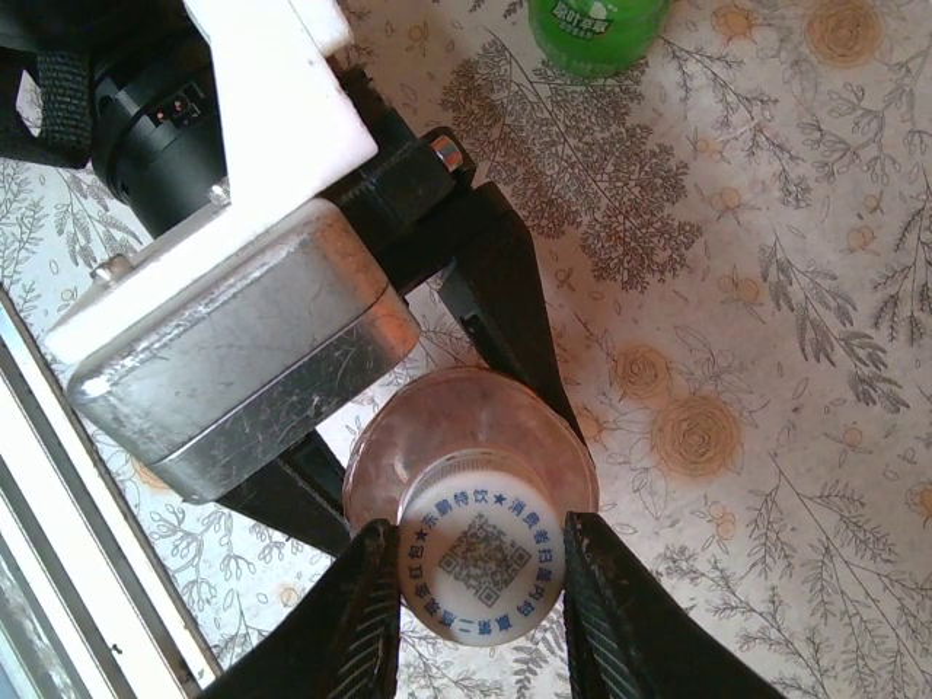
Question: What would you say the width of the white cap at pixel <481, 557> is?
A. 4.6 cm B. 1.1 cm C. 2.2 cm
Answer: C.

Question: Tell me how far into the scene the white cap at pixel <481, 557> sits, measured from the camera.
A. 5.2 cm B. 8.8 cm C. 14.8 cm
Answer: B.

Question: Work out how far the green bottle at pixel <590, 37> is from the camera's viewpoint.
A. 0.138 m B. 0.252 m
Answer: B.

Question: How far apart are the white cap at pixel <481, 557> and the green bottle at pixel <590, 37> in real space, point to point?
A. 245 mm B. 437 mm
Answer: A.

